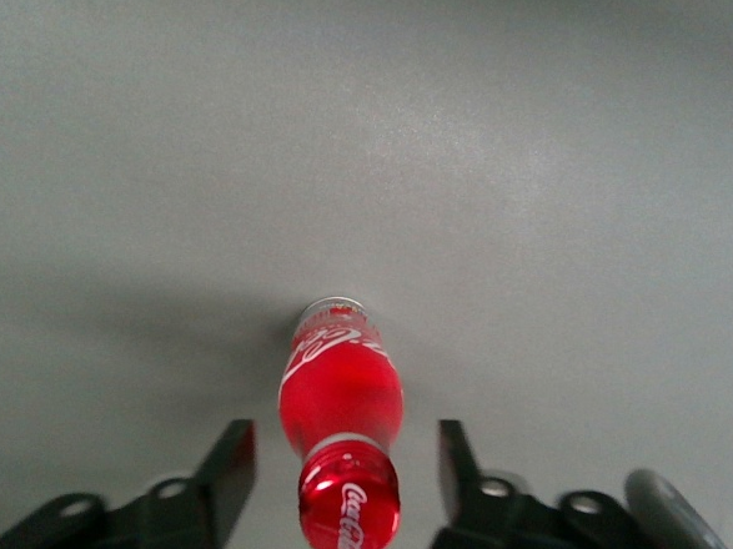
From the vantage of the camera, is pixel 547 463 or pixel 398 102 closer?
pixel 398 102

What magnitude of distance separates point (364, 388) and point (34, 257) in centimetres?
22.4

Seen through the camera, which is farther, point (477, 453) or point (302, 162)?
point (477, 453)

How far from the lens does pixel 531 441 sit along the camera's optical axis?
317mm

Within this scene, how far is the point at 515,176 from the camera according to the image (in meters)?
0.296

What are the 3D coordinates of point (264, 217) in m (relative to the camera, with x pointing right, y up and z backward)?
(-0.060, 0.034, -0.284)

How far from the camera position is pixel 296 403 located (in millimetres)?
165

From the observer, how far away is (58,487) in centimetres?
29.1

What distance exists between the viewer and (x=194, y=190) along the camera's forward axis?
0.916 ft

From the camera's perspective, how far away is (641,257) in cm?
31.0

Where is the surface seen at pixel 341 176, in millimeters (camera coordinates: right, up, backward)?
(-15, 58, -286)

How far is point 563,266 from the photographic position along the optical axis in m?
0.306

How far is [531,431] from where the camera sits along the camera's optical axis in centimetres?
31.7

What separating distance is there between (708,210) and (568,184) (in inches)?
3.91

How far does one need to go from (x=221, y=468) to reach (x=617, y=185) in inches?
11.37

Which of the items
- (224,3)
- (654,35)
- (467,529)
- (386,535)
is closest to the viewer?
(467,529)

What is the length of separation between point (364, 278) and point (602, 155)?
16.9 centimetres

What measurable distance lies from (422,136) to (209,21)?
13.7 cm

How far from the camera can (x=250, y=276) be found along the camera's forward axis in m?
0.287

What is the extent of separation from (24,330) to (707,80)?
0.444 metres

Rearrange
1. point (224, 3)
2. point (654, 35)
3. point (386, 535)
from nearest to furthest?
point (386, 535)
point (224, 3)
point (654, 35)

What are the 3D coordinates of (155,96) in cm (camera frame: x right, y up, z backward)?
(-11.9, 10.1, -27.1)

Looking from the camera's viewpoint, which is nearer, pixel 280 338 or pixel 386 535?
pixel 386 535
